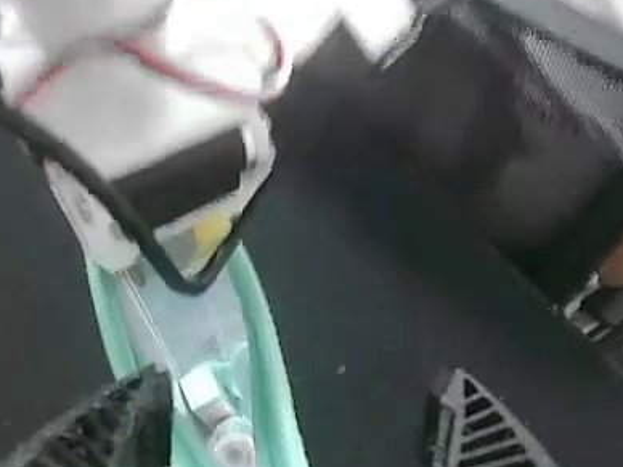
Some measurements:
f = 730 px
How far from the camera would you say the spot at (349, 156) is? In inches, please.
~21.8 inches
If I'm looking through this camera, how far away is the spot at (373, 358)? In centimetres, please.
~43.1 centimetres
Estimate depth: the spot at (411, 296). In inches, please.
~18.8 inches
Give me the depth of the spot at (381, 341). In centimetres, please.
~44.3 centimetres
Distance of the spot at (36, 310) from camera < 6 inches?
nope
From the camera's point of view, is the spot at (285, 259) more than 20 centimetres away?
yep
